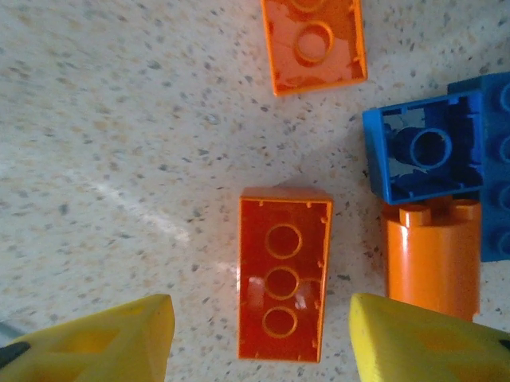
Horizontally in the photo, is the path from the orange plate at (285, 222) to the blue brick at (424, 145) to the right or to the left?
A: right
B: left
A
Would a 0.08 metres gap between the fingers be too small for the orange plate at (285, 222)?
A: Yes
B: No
B
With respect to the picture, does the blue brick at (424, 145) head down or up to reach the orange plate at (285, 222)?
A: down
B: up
A
